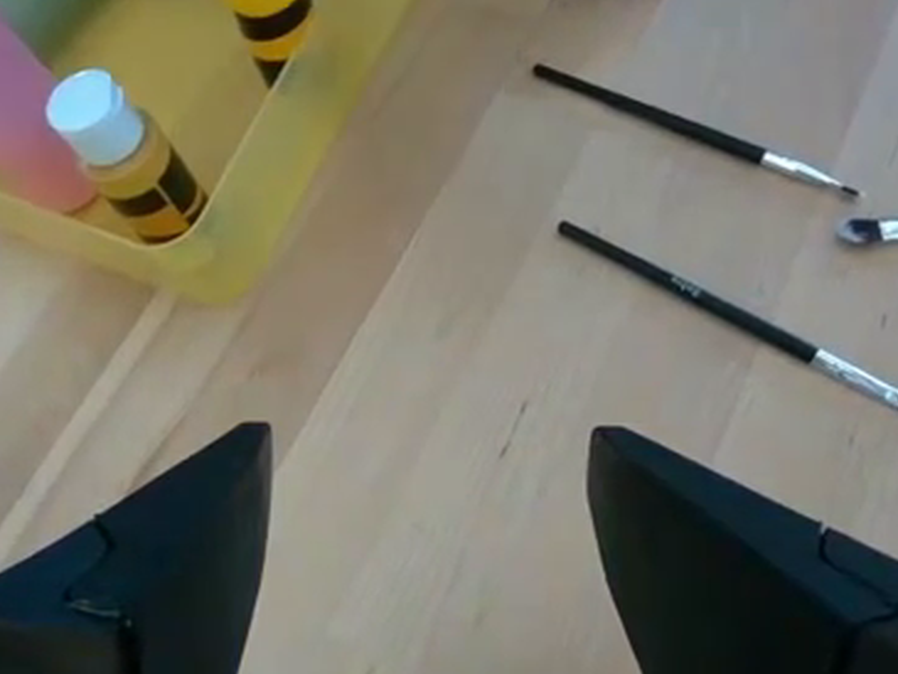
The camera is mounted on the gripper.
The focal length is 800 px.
1. I'm curious, is the white cap @ 92,114 wider than 50 mm? Write 1 for yes and 0 for no.
0
2. Looking at this image, is the white cap @ 92,114 placed to the right or the left of the yellow bottle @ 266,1?
left
3. In the picture, does the path from the yellow bottle to the white cap @ 92,114 go down or up?
down
